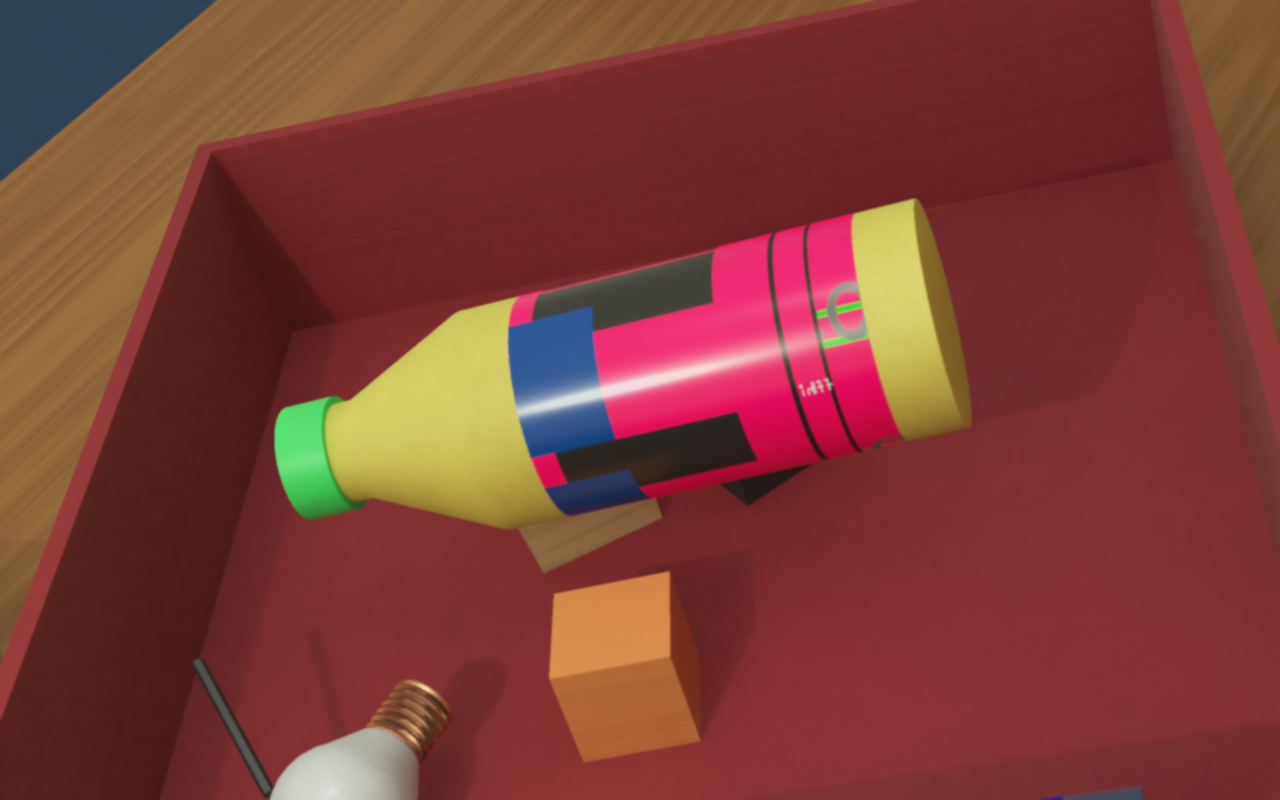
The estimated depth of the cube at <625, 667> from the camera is 531 mm.
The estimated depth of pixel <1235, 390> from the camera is 582 mm.
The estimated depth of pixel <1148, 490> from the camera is 573 mm.
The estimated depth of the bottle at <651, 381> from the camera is 528 mm.
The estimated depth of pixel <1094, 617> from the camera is 543 mm.
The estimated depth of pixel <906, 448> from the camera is 611 mm.
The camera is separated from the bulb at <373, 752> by 530 mm.
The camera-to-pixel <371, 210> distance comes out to 709 mm.
